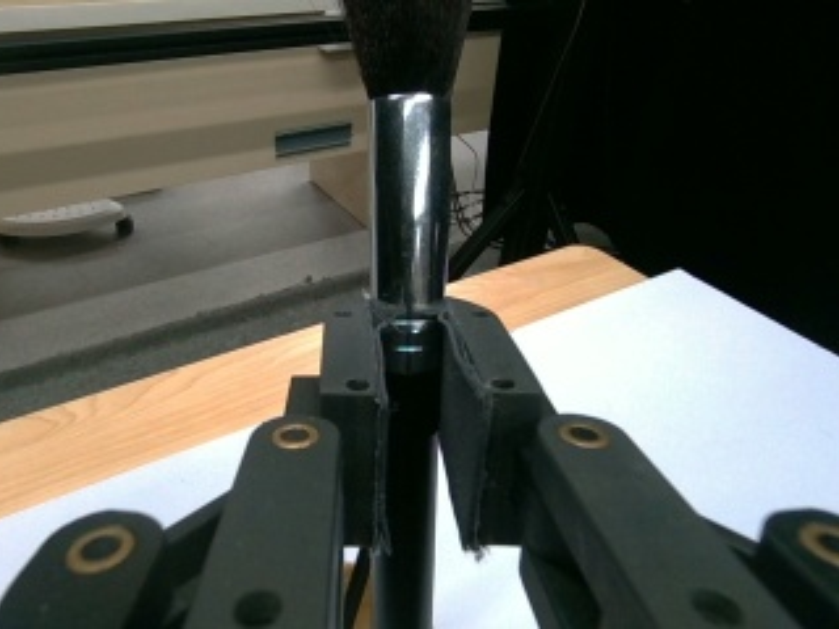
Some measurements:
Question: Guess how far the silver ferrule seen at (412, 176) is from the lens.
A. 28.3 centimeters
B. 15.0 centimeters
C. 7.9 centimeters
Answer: C. 7.9 centimeters

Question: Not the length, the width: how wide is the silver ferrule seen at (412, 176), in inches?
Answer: 0.4 inches.

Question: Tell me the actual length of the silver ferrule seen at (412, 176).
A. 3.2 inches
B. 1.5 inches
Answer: B. 1.5 inches

